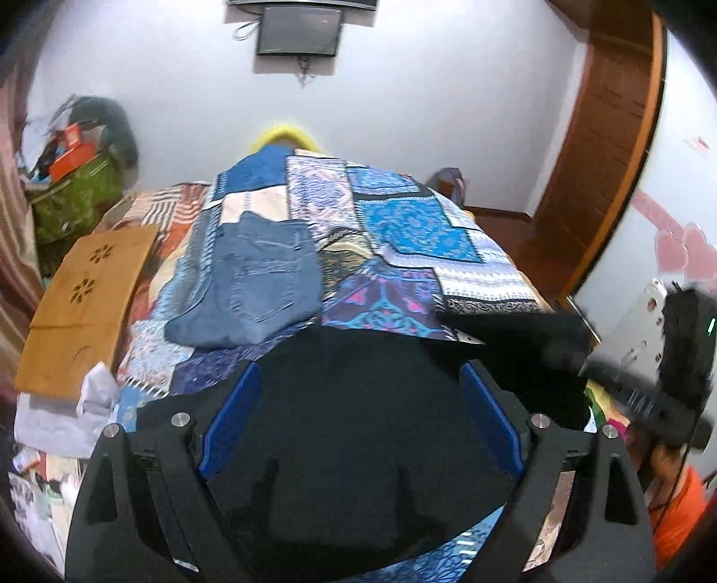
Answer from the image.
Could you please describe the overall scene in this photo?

A bed with a colourful patchwork-patterned cover stands in a room with pale walls, with blue denim and a large piece of black fabric lying on it. A brown cardboard piece and assorted items are on the left, while a brown door and pink heart decorations are on the right. Dark gripper jaws with blue pads are in the foreground, and another dark device and a bit of orange clothing show at the right edge.

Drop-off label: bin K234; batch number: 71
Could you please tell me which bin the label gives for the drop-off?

Bin K234

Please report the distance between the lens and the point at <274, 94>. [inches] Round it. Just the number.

43

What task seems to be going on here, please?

Someone seems to be handling clothes on a bed, perhaps to fold or sort them.

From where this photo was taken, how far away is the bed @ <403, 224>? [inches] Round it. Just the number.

23

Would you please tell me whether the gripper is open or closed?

The gripper is open, with its two jaws well apart.

